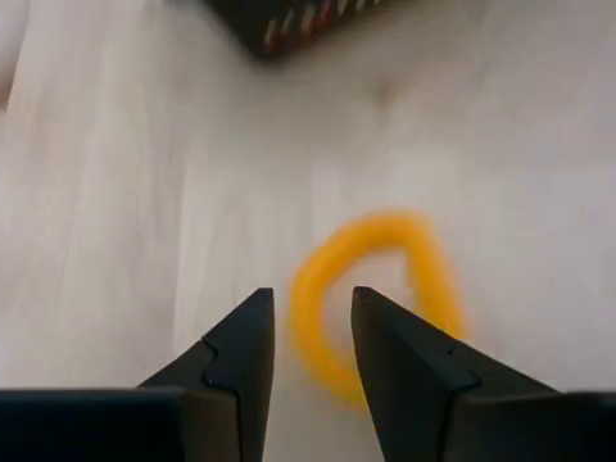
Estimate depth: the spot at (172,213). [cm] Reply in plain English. It's 14.9 cm away.
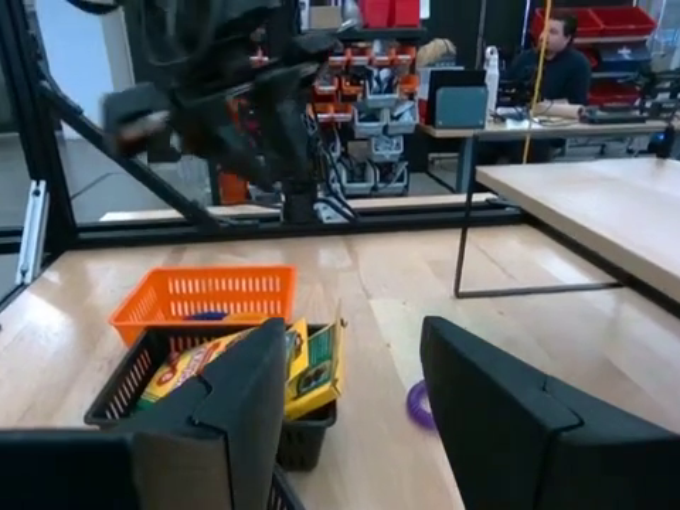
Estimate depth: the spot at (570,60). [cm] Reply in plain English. It's 283.0 cm away.
